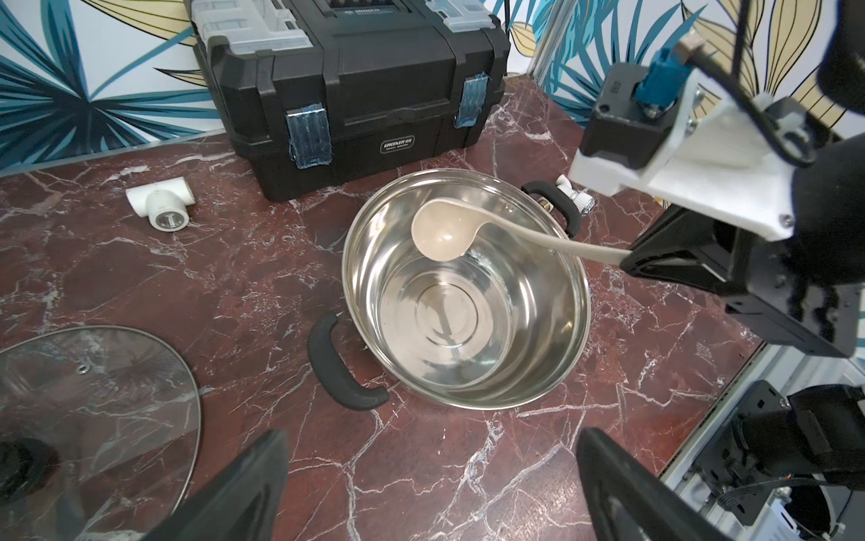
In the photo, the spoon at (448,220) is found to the right of the gripper.
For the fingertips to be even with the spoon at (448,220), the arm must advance 12 inches.
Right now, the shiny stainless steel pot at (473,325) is 13 inches from the gripper tips.
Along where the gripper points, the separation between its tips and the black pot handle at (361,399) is 4 inches.
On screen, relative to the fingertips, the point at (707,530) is lower.
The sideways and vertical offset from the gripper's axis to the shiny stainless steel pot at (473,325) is 2 inches to the right and 6 inches down.
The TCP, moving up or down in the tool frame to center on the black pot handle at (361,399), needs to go 4 inches down.
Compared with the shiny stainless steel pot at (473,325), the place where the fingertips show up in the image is lower.
